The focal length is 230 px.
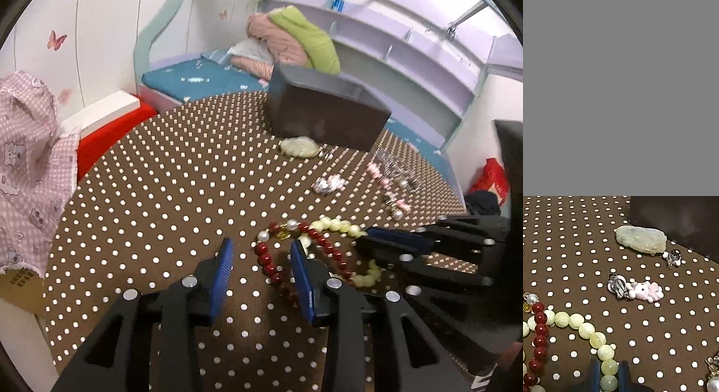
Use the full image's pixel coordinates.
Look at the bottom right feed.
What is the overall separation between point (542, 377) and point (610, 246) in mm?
118

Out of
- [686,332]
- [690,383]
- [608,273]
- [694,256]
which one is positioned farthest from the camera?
[694,256]

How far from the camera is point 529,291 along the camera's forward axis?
15.7 cm

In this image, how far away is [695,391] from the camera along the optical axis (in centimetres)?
12.4

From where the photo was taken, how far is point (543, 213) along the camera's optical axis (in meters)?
0.215

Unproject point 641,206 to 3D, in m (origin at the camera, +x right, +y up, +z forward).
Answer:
(0.019, 0.077, 0.193)

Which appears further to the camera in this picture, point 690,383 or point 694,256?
point 694,256

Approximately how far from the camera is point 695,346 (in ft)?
0.466

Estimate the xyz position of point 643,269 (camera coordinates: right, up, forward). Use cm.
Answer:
(1.8, 1.9, 17.7)

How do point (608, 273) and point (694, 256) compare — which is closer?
point (608, 273)

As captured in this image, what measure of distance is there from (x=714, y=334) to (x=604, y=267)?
0.095 meters

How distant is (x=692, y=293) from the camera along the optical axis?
0.168 m

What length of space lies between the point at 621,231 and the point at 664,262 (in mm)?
44

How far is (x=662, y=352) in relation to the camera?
0.138 metres

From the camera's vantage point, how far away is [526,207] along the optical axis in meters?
0.222

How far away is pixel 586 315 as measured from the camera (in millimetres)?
149

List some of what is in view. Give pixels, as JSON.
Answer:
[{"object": "dark red bracelet", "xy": [537, 351]}, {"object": "pale green bracelet", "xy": [570, 321]}]

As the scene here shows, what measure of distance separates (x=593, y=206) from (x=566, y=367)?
168 mm
